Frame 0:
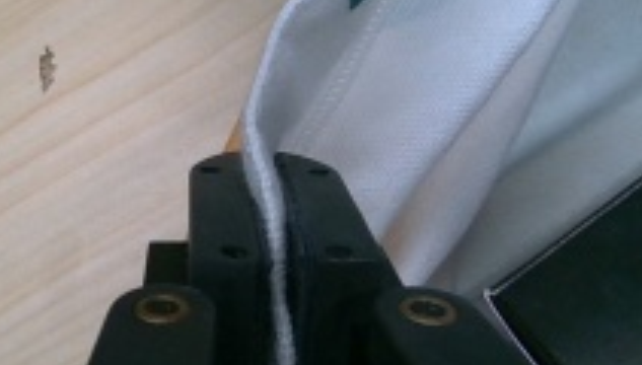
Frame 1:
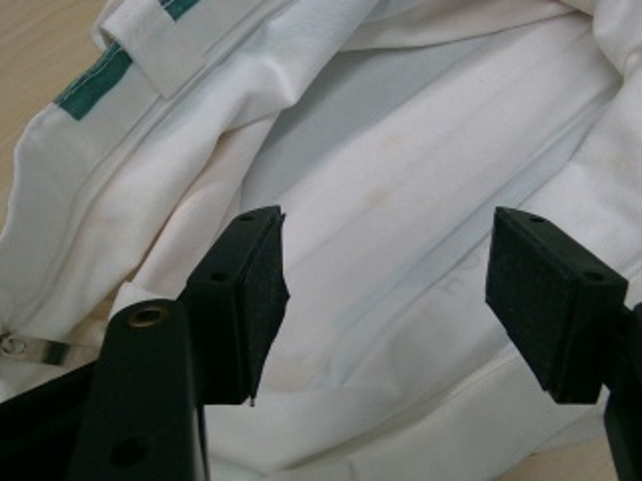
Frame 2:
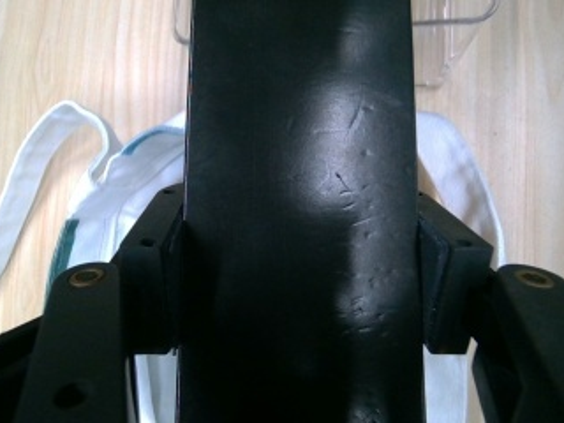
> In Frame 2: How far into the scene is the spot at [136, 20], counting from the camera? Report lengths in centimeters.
around 29.3 centimeters
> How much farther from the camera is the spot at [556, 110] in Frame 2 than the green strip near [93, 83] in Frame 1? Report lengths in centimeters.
7.4 centimeters
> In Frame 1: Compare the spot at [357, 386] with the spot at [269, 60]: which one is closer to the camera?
the spot at [357, 386]
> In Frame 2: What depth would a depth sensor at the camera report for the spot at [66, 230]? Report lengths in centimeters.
around 19.6 centimeters
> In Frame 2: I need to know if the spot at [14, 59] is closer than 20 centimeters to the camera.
no
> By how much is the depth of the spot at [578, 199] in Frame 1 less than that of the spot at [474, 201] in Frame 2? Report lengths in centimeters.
3.6 centimeters
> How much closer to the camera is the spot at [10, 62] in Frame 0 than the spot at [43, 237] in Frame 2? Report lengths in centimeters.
8.1 centimeters
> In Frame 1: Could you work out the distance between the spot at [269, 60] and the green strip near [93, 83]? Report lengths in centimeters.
around 7.3 centimeters
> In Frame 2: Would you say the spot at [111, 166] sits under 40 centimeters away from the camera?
yes
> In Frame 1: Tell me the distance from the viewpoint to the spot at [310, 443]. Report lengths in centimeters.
around 13.8 centimeters
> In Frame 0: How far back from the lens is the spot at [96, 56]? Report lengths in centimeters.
around 20.8 centimeters
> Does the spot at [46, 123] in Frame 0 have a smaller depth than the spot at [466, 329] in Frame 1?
no
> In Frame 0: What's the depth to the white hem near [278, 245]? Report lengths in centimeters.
around 9.3 centimeters
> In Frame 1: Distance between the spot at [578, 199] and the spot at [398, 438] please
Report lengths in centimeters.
around 11.3 centimeters
